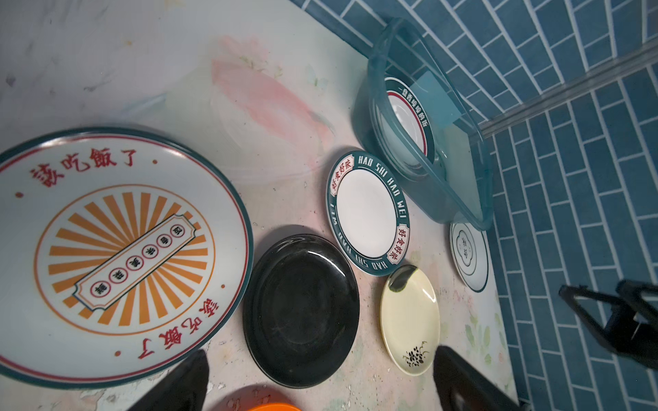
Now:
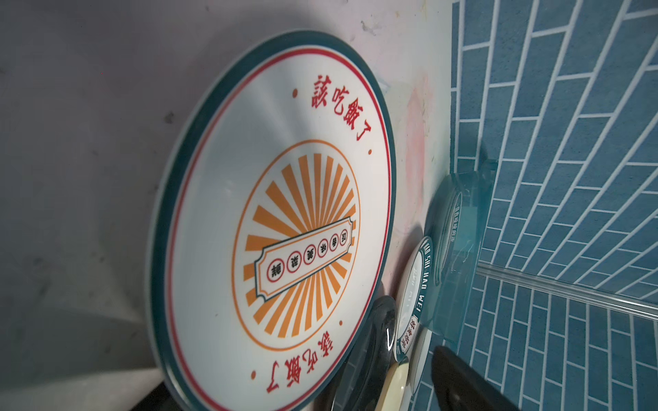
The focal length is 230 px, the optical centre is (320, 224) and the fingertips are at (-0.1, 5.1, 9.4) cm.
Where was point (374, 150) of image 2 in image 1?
[158, 158]
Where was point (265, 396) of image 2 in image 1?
[138, 361]
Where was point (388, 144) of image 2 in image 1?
[168, 145]
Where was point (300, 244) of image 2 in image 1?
[116, 262]
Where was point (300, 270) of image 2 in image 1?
[131, 276]
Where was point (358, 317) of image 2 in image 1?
[241, 273]
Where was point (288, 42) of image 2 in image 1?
out of view
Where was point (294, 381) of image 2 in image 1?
[174, 343]
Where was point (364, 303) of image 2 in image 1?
[243, 261]
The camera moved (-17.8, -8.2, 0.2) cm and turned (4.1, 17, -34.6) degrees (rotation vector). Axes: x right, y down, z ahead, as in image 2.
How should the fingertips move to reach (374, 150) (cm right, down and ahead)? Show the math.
Same point in image 1: (158, 158)
Lens distortion: small
With the camera's turn undone = (158, 158) rotated by (-4.1, -17, 34.6) degrees = (127, 40)
Shift in x = 127 - 374 = -247 px
Pixels from centre = 127 - 320 = -193 px
Depth = (focal length * move right - pixels from centre * move ahead) / shift = (230 * (-17.8) - (-193) * 0.2) / (-247) = (-4094 - (-38.6)) / (-247) = -4055.4 / (-247) = 16.4 cm
Right of the camera ≈ 3.8 cm
Down from the camera ≈ -4.9 cm
From the fingertips = (right, down, depth) - fingertips = (3.8, -4.9, 16.4) - (-0.1, 5.1, 9.4) = (3.9, -10.0, 7.0) cm
Between the fingers? no
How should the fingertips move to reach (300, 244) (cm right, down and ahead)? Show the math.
Same point in image 1: (116, 262)
Lens distortion: small
With the camera's turn undone = (116, 262) rotated by (-4.1, -17, 34.6) degrees = (-32, 97)
Shift in x = -32 - 300 = -332 px
Pixels from centre = -32 - 320 = -352 px
Depth = (focal length * move right - pixels from centre * move ahead) / shift = (230 * (-17.8) - (-352) * 0.2) / (-332) = (-4094 - (-70.4)) / (-332) = -4023.6 / (-332) = 12.1 cm
Right of the camera = (x - centre x) * depth / focal length = (300 - 320) * 12.1 / 230 = -1.1 cm
Down from the camera = (y - centre y) * depth / focal length = (244 - 224) * 12.1 / 230 = 1.1 cm
From the fingertips = (right, down, depth) - fingertips = (-1.1, 1.1, 12.1) - (-0.1, 5.1, 9.4) = (-1.0, -4.0, 2.7) cm
Between the fingers? no
